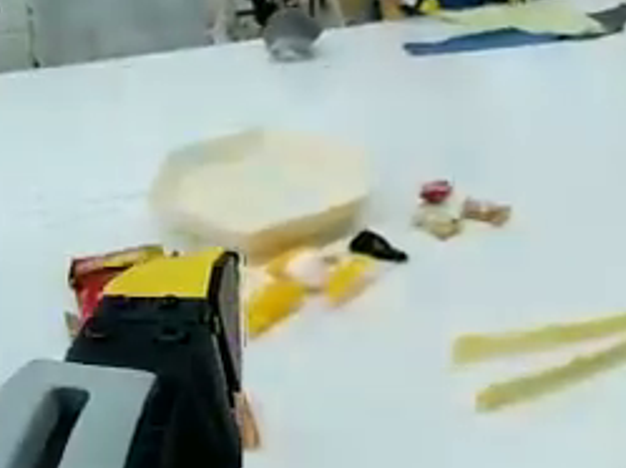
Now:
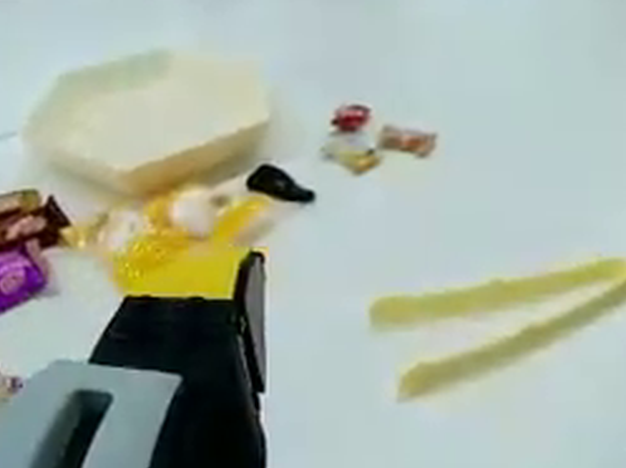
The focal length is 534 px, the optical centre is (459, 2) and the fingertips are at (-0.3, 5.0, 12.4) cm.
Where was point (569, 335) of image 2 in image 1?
[612, 368]
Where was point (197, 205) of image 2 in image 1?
[311, 263]
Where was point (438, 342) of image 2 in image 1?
[505, 374]
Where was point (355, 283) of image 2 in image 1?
[441, 327]
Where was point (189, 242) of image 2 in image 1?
[304, 293]
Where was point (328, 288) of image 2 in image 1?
[417, 331]
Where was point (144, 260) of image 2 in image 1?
[263, 307]
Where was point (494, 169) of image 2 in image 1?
[559, 236]
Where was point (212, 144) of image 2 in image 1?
[323, 213]
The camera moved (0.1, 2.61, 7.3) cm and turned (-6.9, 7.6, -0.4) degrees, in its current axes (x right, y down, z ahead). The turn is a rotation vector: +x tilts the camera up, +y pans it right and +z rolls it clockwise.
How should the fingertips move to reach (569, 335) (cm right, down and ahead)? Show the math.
In image 1: (612, 368)
Lens distortion: too large to triangulate
Estimated depth ≈ 21.8 cm
Right of the camera ≈ 5.3 cm
Down from the camera ≈ 16.1 cm
Offset = (right, down, depth) - fingertips = (5.3, 16.1, 21.8) - (-0.3, 5.0, 12.4) = (5.6, 11.1, 9.4) cm
Would the fingertips close on that exact spot? no
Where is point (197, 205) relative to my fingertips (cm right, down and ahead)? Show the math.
In image 1: (311, 263)
Lens distortion: too large to triangulate
Estimated depth ≈ 26.4 cm
Right of the camera ≈ -15.1 cm
Down from the camera ≈ 11.6 cm
Offset = (right, down, depth) - fingertips = (-15.1, 11.6, 26.4) - (-0.3, 5.0, 12.4) = (-14.8, 6.6, 14.0) cm
Would the fingertips close on that exact spot? no
